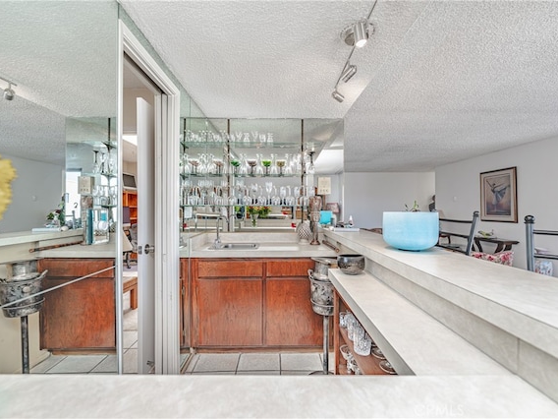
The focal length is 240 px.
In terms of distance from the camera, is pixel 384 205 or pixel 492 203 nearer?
pixel 492 203

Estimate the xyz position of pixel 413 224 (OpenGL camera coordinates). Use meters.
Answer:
(0.69, -0.08, -1.25)

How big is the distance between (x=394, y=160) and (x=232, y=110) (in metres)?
5.15

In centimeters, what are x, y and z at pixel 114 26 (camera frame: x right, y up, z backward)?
(-88, 98, -130)

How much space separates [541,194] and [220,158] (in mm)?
5676

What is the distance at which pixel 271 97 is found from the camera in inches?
96.9

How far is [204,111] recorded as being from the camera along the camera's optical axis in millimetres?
2803

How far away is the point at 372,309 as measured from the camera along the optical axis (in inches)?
41.1

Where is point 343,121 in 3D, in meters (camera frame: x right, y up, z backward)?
(0.82, 1.12, -3.08)

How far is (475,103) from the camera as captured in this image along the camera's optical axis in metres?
2.71

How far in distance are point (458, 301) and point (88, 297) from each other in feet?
5.00

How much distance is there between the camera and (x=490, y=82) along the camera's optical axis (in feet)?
7.28

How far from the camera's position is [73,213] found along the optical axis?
103cm

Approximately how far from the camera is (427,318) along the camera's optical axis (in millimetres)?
959

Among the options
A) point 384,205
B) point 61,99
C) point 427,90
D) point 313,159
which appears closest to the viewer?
point 61,99

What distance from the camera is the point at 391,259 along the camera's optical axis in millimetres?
1169

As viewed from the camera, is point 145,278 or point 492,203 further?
point 492,203

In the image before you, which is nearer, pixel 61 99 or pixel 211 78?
pixel 61 99

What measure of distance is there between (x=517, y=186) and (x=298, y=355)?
5642 millimetres

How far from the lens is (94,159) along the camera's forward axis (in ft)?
3.82

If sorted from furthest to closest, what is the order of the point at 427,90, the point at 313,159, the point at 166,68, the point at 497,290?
the point at 313,159, the point at 427,90, the point at 166,68, the point at 497,290

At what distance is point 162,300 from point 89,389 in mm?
1611

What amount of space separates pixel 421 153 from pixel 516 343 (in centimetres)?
585
